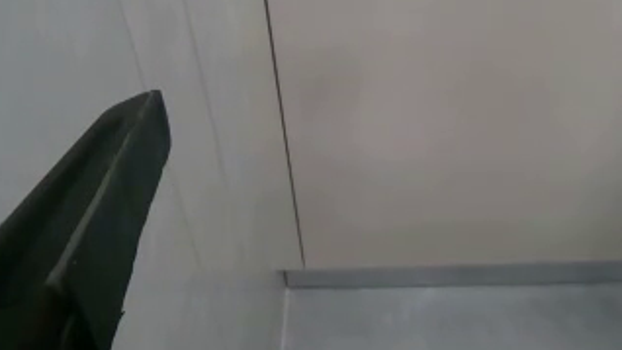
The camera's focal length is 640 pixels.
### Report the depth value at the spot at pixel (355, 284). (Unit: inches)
Approximately 33.9in.

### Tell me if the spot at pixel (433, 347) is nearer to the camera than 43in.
Yes.

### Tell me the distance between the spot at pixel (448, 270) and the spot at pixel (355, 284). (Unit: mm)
I get 126mm.

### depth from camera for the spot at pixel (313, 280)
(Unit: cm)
Roughly 85.7cm from the viewpoint.

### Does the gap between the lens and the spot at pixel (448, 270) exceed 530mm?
Yes.

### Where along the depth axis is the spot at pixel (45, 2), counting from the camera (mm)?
Somewhere near 236mm.

